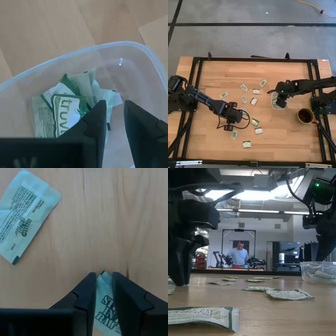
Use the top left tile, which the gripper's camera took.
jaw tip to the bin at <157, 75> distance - 7.5 cm
